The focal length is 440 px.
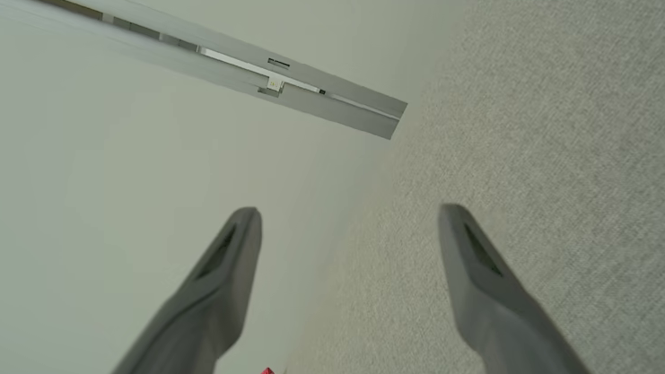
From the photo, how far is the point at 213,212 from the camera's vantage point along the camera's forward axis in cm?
85.7

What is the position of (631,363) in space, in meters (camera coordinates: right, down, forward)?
(0.106, 0.063, 0.154)

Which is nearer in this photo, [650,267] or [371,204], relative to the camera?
[650,267]

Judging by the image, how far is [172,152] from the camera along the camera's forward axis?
787 millimetres

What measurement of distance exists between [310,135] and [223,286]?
0.708 m

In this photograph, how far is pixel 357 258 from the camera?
0.432 metres

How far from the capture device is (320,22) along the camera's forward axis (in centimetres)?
68.5

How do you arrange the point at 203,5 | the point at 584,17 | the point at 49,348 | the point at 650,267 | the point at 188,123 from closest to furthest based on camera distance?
the point at 650,267 → the point at 584,17 → the point at 203,5 → the point at 188,123 → the point at 49,348

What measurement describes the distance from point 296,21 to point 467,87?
17.20 inches

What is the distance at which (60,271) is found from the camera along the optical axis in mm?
912

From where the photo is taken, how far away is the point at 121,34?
676 mm

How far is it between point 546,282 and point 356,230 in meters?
0.274

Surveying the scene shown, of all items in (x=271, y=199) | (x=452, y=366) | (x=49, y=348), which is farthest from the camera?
(x=49, y=348)

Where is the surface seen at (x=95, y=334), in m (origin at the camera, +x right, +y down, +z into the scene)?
(-0.547, 0.341, 1.017)

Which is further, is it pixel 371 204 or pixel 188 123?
pixel 188 123

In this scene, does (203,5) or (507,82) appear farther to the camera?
(203,5)

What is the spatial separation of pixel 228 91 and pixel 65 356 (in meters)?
0.804

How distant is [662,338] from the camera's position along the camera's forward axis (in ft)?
0.480

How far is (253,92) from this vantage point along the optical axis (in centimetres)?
73.7

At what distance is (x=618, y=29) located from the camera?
19.5 centimetres

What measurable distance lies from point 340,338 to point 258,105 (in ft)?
1.504

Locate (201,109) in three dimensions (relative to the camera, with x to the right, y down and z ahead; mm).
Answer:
(-221, -131, 748)

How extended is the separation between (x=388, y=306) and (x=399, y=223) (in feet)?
0.215
